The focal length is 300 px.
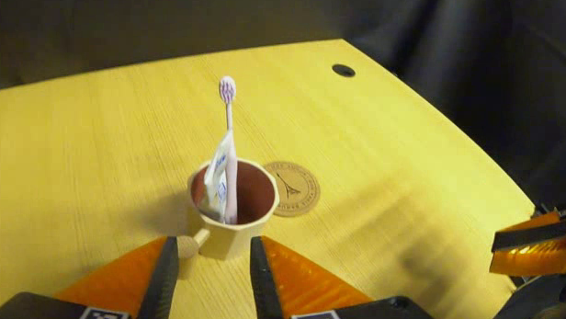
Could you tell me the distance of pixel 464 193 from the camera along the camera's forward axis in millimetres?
452

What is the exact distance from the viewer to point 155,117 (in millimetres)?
401

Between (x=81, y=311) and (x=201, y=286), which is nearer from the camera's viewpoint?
(x=81, y=311)

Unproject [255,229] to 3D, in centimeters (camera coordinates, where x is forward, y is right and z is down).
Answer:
(23.1, -2.0, 6.4)

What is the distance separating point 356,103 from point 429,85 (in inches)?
22.64

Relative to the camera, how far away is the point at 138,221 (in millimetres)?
291

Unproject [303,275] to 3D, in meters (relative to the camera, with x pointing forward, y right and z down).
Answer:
(0.114, 0.011, 0.054)

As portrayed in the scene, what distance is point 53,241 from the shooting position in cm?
23.7

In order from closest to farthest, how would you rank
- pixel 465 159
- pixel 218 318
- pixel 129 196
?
pixel 218 318, pixel 129 196, pixel 465 159

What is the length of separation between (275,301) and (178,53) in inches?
19.68

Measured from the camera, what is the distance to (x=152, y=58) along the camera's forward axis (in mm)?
448

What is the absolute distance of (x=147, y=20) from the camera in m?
0.369

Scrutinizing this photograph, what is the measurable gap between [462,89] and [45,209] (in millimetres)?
1141

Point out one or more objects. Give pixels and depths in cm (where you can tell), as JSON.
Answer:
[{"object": "wooden desktop", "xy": [48, 205], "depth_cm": 25.9}, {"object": "side handle", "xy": [186, 246]}, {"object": "white toothbrush", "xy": [228, 114]}, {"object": "beige cup", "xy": [232, 233], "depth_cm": 21.9}, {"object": "white toothpaste tube", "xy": [219, 173]}, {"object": "round brown coaster", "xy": [295, 189], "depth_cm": 38.0}]

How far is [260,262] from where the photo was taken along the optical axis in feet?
0.406

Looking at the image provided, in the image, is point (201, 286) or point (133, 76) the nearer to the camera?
point (201, 286)

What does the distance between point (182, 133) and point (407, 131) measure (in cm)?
40.2

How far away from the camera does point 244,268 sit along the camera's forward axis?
0.291m
